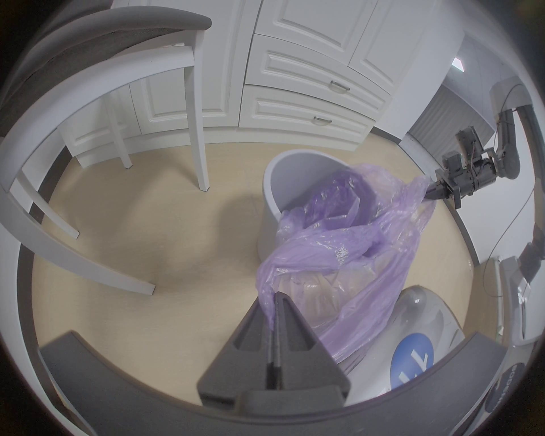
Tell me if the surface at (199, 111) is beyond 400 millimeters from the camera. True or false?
false
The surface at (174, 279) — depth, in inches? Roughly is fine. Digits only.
12
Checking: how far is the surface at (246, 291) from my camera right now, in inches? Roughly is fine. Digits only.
13
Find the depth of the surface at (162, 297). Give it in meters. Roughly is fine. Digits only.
0.27
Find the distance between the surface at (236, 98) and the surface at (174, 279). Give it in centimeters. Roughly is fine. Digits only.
62
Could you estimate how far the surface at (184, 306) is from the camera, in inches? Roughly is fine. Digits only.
11
